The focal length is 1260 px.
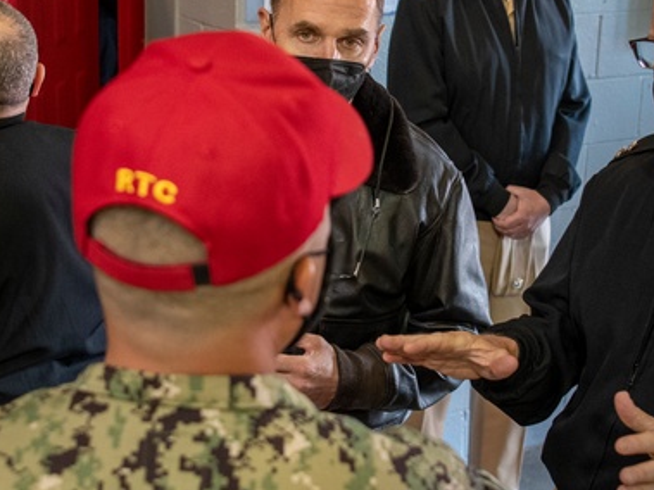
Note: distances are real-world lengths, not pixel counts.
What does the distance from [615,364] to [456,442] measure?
2.16 meters

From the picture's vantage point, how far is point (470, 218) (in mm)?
2614

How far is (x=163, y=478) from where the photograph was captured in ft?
3.66

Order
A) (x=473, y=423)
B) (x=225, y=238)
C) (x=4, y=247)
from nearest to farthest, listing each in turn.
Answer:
(x=225, y=238), (x=4, y=247), (x=473, y=423)

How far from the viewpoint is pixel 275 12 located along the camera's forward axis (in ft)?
8.47

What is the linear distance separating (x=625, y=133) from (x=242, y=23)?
1709mm

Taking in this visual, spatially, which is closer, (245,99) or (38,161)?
(245,99)

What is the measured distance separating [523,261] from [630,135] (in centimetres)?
98

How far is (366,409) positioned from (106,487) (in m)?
1.45

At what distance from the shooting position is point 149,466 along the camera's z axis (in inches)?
44.1

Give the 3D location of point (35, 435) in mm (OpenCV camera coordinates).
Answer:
(-266, 174, 1147)

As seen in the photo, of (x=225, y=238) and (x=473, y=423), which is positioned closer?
(x=225, y=238)

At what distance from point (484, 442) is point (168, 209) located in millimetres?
3168

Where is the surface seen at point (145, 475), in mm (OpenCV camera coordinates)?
(-161, 205, 1117)

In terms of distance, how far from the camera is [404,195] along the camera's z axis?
2.52 meters

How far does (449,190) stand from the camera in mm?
2564

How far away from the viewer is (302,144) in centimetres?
116

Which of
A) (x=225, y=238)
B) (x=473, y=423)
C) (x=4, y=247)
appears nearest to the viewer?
(x=225, y=238)

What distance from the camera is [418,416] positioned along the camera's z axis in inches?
145

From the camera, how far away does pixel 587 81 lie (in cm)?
459

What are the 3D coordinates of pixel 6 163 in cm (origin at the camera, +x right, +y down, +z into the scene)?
(-62, -16, 244)

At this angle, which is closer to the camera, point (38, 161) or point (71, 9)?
point (38, 161)

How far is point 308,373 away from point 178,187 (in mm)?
1190
